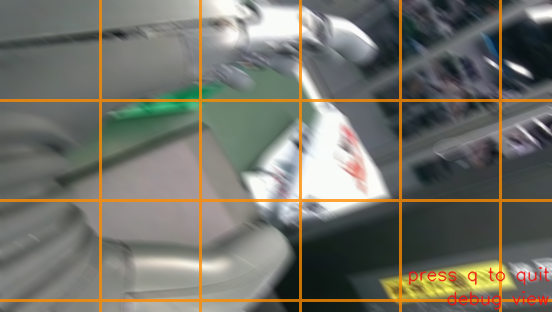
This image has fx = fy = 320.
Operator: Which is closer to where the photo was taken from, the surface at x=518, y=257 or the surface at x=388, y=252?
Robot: That's the surface at x=518, y=257.
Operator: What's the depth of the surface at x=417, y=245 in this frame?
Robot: Its depth is about 246 mm.
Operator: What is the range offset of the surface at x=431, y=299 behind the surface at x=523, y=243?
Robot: Approximately 46 mm.
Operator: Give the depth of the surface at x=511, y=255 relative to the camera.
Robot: About 217 mm.
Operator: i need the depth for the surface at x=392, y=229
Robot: It's roughly 251 mm from the lens.
